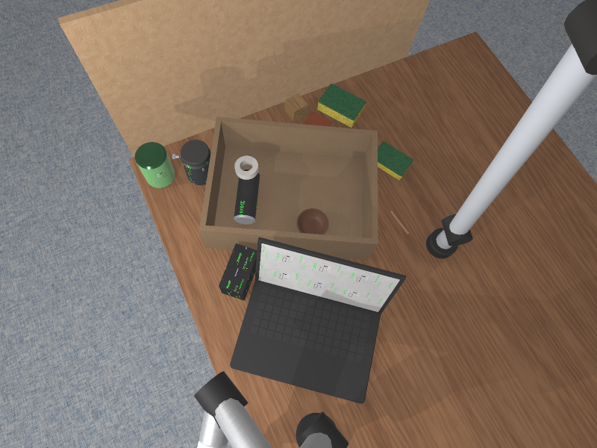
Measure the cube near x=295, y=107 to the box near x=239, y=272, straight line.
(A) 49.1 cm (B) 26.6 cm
(A)
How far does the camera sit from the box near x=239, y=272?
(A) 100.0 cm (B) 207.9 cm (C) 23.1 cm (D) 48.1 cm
(A)
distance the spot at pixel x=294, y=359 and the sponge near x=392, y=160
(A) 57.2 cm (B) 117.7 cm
(A)
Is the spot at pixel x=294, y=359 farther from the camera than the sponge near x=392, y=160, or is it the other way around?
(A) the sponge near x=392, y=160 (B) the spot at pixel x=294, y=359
(A)
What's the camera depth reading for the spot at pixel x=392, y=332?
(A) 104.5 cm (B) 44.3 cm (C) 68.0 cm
(A)
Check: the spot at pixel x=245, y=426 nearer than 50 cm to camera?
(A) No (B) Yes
(A)
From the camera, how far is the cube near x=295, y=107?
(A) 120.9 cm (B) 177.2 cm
(A)
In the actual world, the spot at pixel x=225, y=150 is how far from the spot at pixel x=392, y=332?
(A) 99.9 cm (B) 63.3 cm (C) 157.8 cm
(B)
